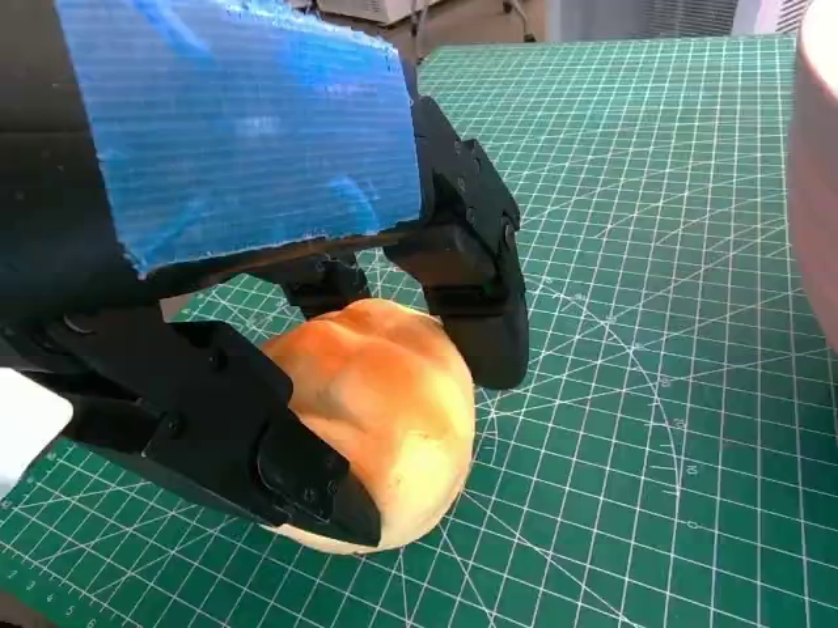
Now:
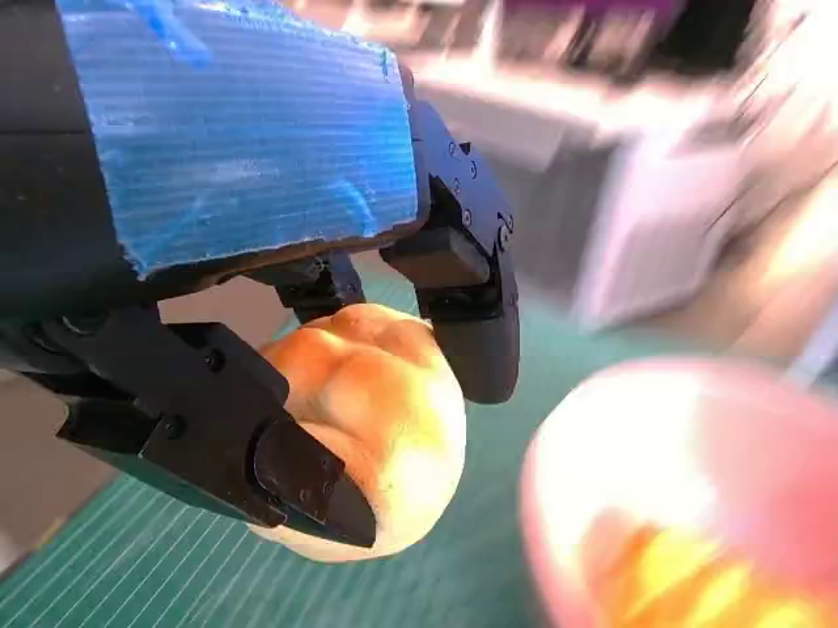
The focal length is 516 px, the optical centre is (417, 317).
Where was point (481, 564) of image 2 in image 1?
[710, 286]
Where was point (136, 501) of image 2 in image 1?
[248, 278]
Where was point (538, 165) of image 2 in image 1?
out of view
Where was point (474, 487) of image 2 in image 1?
[677, 204]
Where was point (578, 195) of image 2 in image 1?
out of view
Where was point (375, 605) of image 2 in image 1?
[562, 346]
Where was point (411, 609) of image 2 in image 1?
[616, 346]
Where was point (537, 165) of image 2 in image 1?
out of view
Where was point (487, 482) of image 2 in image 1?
[696, 196]
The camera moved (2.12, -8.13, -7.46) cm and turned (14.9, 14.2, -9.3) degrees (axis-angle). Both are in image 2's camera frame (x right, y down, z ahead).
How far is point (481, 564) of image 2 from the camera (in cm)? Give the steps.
In image 1: (710, 286)
Lens distortion: small
With the camera's turn undone = (710, 286) rotated by (-14.9, -14.2, 9.3) degrees = (555, 453)
Shift in y = 453 - 564 = -111 px
Pixels from centre = 453 - 317 = 136 px
Depth = (focal length * move down - pixels from centre * move ahead) / shift = (516 * (-8.13) - 136 * (-7.46)) / (-111) = (-4195.08 - (-1014.56)) / (-111) = -3180.52 / (-111) = 28.7 cm
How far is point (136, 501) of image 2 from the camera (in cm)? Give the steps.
In image 1: (248, 278)
Lens distortion: small
With the camera's turn undone = (248, 278) rotated by (-14.9, -14.2, 9.3) degrees = (87, 375)
Shift in y = 375 - 501 = -126 px
Pixels from centre = 375 - 317 = 58 px
Depth = (focal length * move down - pixels from centre * move ahead) / shift = (516 * (-8.13) - 58 * (-7.46)) / (-126) = (-4195.08 - (-432.68)) / (-126) = -3762.4 / (-126) = 29.9 cm
